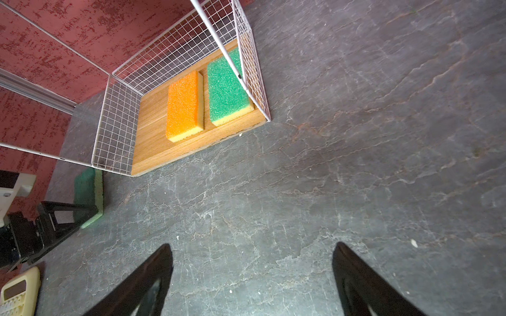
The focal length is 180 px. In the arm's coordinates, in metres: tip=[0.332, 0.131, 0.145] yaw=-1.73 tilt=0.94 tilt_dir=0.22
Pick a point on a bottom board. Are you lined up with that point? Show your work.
Bottom board: pixel (155, 152)
Where the gripper would land if lowered straight down: (301, 240)
Gap right in the picture ~ -0.254 m
Gap up in the picture ~ 0.142 m
Picture right, in the arm's axes = (cos(yaw), sin(yaw)) = (cos(-1.73), sin(-1.73)) = (-0.159, -0.987)
Picture up, in the arm's axes = (-sin(yaw), cos(yaw)) = (0.987, -0.159)
Move = gap right * picture right + gap up * picture up = -0.254 * (-0.159, -0.987) + 0.142 * (0.987, -0.159) = (0.181, 0.228) m
Target = tip + move = (0.332, 0.131) + (0.181, 0.228) = (0.513, 0.359) m
Length of the move = sqrt(0.181**2 + 0.228**2) = 0.291 m
Lined up (within 0.02 m)? 0.291 >= 0.02, so no
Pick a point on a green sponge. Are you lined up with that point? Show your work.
Green sponge: pixel (230, 104)
Where the gripper would land if lowered straight down: (301, 240)
Gap right in the picture ~ -0.076 m
Gap up in the picture ~ 0.175 m
Picture right, in the arm's axes = (cos(yaw), sin(yaw)) = (cos(-1.73), sin(-1.73)) = (-0.159, -0.987)
Picture up, in the arm's axes = (-sin(yaw), cos(yaw)) = (0.987, -0.159)
Move = gap right * picture right + gap up * picture up = -0.076 * (-0.159, -0.987) + 0.175 * (0.987, -0.159) = (0.185, 0.047) m
Target = tip + move = (0.332, 0.131) + (0.185, 0.047) = (0.517, 0.178) m
Length of the move = sqrt(0.185**2 + 0.047**2) = 0.191 m
Lined up (within 0.02 m)? 0.191 >= 0.02, so no
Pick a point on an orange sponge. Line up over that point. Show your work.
Orange sponge: pixel (185, 113)
Where the gripper would land if lowered straight down: (301, 240)
Gap right in the picture ~ -0.166 m
Gap up in the picture ~ 0.186 m
Picture right, in the arm's axes = (cos(yaw), sin(yaw)) = (cos(-1.73), sin(-1.73)) = (-0.159, -0.987)
Picture up, in the arm's axes = (-sin(yaw), cos(yaw)) = (0.987, -0.159)
Move = gap right * picture right + gap up * picture up = -0.166 * (-0.159, -0.987) + 0.186 * (0.987, -0.159) = (0.210, 0.134) m
Target = tip + move = (0.332, 0.131) + (0.210, 0.134) = (0.542, 0.265) m
Length of the move = sqrt(0.210**2 + 0.134**2) = 0.249 m
Lined up to begin with (within 0.02 m)? 0.249 >= 0.02, so no
